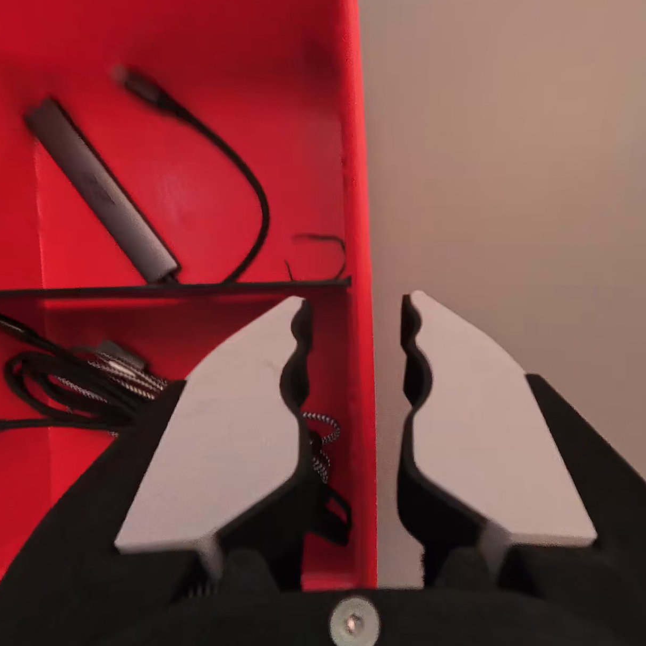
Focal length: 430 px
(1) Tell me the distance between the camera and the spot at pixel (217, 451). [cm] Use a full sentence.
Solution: The camera sees the spot at pixel (217, 451) at a depth of 7.9 cm.
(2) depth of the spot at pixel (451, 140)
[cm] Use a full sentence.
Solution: Measured from the camera, the spot at pixel (451, 140) is 23.7 cm away.
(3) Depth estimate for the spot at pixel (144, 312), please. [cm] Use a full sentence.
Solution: The spot at pixel (144, 312) lies at roughly 26.4 cm from the camera.
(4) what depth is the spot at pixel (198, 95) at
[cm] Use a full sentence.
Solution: The spot at pixel (198, 95) appears at a camera distance of 25.5 cm.
